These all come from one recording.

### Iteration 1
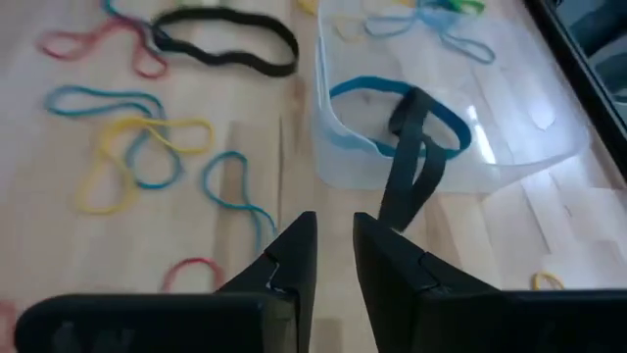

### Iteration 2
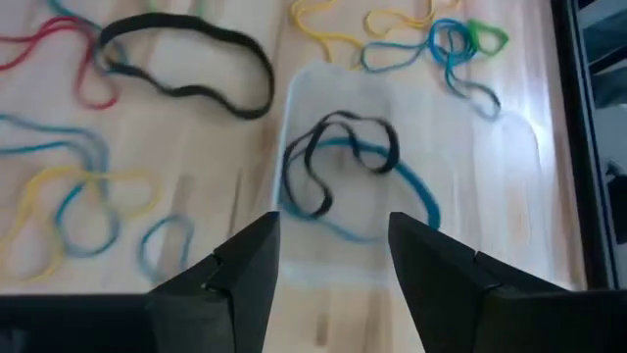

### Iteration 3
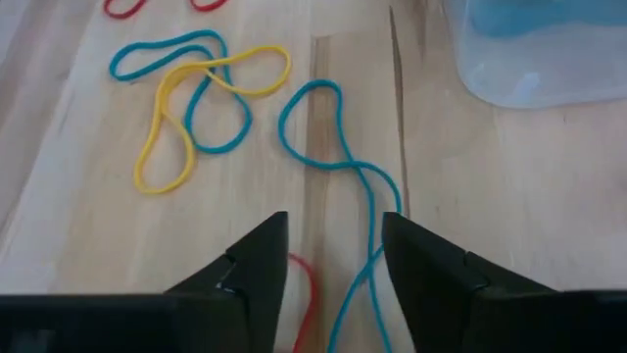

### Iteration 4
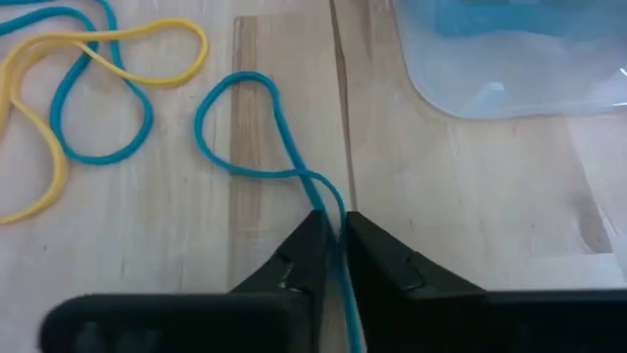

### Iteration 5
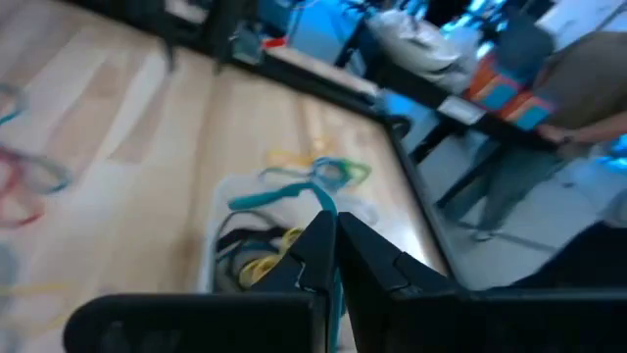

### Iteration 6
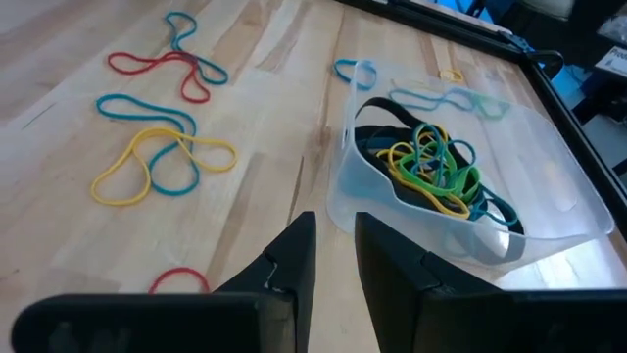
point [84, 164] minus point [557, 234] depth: -88 mm.
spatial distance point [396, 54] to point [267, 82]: 237 mm.
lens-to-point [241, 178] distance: 260 mm.
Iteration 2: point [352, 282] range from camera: 259 mm.
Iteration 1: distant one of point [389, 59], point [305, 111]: Point [389, 59].
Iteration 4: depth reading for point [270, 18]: 129 mm.
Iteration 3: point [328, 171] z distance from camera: 146 mm.
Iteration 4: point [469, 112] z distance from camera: 112 mm.
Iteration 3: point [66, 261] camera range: 165 mm.
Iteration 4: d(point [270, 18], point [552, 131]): 113 mm.
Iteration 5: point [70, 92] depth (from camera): 354 mm.
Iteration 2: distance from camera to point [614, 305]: 39 mm.
